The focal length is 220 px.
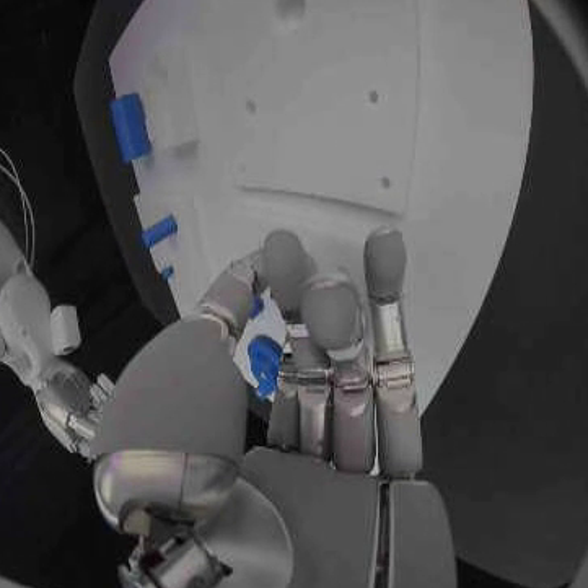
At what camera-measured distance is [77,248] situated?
23.74 inches

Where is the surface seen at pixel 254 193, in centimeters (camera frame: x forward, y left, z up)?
(14.7, 2.6, 5.7)

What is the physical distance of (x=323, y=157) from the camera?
105 mm

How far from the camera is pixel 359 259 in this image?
11.9 centimetres

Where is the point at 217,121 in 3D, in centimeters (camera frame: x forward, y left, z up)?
(13.3, 5.0, 9.9)

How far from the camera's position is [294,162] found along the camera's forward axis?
0.375 ft

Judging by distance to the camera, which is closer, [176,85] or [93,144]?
[176,85]

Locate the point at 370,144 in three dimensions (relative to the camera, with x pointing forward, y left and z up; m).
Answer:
(0.090, -0.035, 0.054)

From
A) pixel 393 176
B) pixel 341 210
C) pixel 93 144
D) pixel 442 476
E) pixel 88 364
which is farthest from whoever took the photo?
pixel 88 364

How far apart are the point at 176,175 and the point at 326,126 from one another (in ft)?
0.53

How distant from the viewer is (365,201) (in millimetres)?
102

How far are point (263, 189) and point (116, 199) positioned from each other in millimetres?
400

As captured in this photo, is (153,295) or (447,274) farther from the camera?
(153,295)

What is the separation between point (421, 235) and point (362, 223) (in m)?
0.03

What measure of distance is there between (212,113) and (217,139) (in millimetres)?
16

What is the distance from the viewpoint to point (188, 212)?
0.601ft

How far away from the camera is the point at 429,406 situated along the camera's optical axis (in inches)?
5.47

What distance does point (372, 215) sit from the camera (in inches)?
4.32

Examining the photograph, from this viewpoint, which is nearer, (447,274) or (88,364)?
(447,274)

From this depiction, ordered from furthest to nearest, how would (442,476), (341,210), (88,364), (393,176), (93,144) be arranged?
(88,364) → (93,144) → (442,476) → (341,210) → (393,176)

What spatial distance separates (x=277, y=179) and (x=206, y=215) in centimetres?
9.3

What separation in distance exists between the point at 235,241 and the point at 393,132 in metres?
0.13

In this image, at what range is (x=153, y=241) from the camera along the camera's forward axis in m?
0.18
